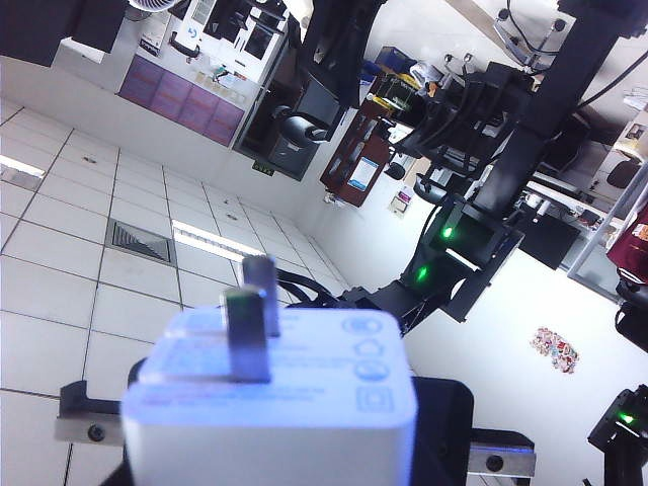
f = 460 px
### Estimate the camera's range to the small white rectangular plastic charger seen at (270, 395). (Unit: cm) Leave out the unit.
7.5

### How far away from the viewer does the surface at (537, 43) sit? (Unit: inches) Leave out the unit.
112.2

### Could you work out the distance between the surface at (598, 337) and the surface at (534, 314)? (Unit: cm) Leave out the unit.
49.8

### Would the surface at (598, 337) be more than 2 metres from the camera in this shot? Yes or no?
yes

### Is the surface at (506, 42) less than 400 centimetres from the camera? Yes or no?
yes

